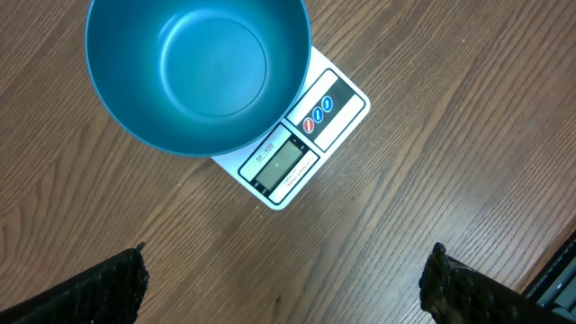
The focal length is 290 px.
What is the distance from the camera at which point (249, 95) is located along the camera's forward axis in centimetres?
27.6

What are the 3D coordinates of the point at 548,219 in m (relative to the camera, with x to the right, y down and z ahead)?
(0.285, 0.062, 0.318)

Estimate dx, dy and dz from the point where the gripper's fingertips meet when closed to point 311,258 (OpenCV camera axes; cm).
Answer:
(2.6, 7.1, 22.3)

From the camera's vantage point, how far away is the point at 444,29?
12.33 inches

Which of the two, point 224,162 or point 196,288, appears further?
point 196,288

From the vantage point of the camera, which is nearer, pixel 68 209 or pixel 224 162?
pixel 224 162

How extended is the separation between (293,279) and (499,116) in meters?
0.286

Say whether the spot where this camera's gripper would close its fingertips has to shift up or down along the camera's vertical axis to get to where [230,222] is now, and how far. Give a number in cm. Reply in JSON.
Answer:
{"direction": "down", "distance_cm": 3.1}

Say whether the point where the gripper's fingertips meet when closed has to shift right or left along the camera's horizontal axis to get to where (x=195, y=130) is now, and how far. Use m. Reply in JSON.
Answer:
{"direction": "left", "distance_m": 0.083}

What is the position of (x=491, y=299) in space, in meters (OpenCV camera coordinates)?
(0.047, 0.032, 0.067)

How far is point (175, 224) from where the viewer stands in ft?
1.042

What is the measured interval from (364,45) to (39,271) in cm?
43.3

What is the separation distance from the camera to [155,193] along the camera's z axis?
317mm

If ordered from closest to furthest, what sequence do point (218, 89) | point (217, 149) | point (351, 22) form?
point (217, 149) → point (218, 89) → point (351, 22)

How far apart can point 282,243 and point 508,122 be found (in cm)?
28.0

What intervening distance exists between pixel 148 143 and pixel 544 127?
1.299 ft

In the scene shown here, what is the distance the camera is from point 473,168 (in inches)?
12.45

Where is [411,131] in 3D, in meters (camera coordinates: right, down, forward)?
(0.133, -0.033, 0.316)

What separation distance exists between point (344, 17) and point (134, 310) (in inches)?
12.58

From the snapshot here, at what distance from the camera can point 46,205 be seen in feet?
1.042

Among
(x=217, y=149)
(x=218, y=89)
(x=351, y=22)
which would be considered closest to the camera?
(x=217, y=149)

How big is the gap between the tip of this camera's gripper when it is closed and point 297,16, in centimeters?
19.2

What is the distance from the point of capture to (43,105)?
31.6 centimetres

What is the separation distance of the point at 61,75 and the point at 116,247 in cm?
19.7

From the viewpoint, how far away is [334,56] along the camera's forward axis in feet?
1.030

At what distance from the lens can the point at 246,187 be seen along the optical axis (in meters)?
0.299
